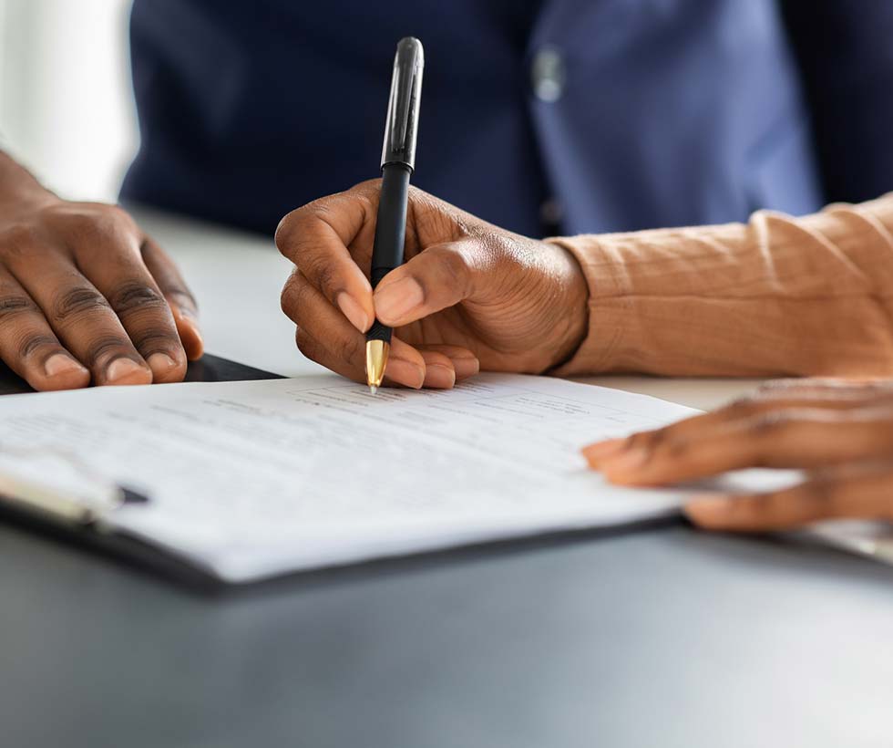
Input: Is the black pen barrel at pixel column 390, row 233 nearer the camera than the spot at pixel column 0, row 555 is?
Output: No.
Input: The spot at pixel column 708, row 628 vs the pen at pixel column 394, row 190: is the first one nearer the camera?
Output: Yes.
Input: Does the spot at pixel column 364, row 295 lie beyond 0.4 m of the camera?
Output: Yes.
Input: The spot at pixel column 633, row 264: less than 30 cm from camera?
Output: No.
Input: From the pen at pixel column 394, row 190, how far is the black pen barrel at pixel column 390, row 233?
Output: About 0.8 in.
